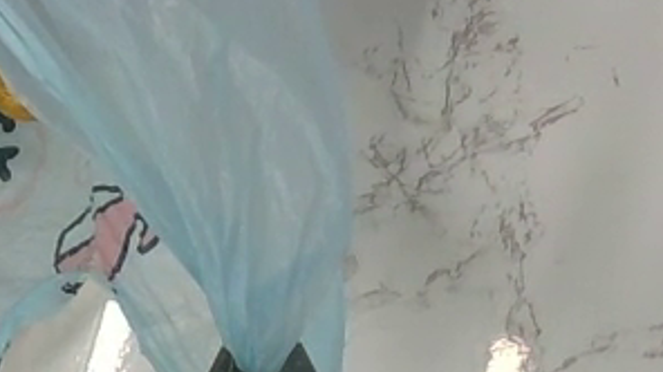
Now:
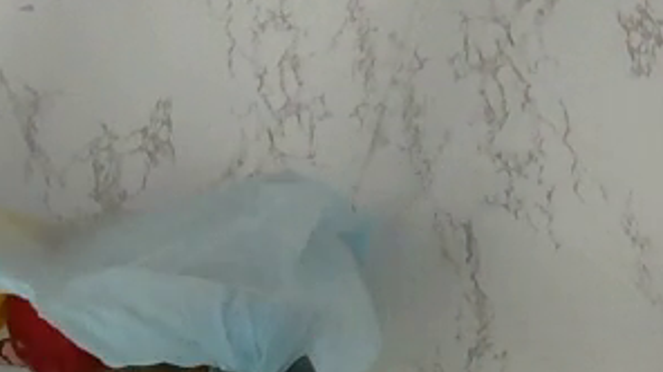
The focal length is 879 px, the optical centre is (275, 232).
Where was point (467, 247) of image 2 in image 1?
out of view
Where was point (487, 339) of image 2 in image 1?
[485, 16]
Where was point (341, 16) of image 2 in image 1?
out of view
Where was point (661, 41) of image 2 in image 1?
out of view
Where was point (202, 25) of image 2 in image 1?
out of view
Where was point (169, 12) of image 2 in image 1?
out of view
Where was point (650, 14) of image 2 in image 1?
out of view
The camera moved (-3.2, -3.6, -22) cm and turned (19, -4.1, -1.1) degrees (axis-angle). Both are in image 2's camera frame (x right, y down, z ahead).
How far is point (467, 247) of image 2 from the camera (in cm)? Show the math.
Match in image 1: out of view, so can't triangulate
Depth ≈ 53.9 cm
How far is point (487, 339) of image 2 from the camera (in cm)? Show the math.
Match in image 1: (485, 16)
Lens distortion: small
Corrected for the turn = (485, 16) rotated by (-19, 4.1, 1.1) degrees = (549, 315)
Shift in x = 549 − 487 = 62 px
Pixels from centre = 549 − 275 = 274 px
Depth = (focal length × move right − pixels from centre × move ahead) ÷ shift = (879 × (-3.2) − 274 × (-22)) ÷ 62 = (-2812.8 − (-6028)) ÷ 62 = 3215.2 ÷ 62 = 51.9 cm
